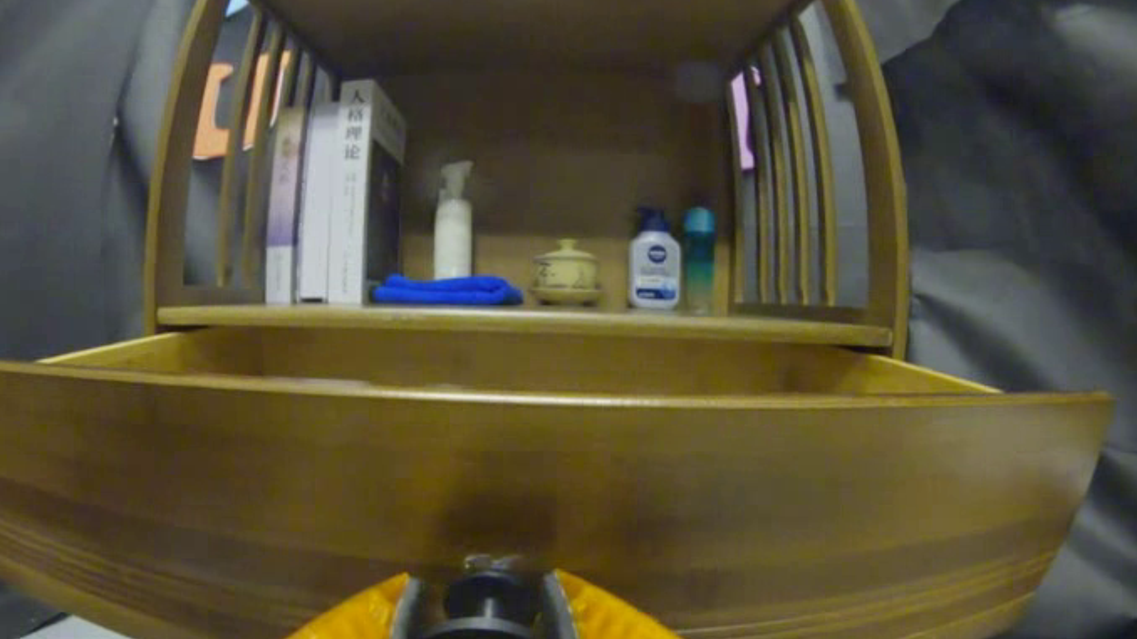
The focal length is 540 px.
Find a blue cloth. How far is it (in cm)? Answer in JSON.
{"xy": [456, 292], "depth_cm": 52.8}
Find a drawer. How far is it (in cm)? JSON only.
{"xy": [807, 493], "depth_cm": 13.5}
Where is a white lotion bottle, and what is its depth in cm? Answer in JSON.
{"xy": [450, 225], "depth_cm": 62.7}
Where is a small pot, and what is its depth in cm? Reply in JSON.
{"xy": [562, 267], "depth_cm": 58.7}
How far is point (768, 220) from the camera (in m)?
0.52
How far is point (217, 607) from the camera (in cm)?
14.7
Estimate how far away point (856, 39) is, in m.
0.28
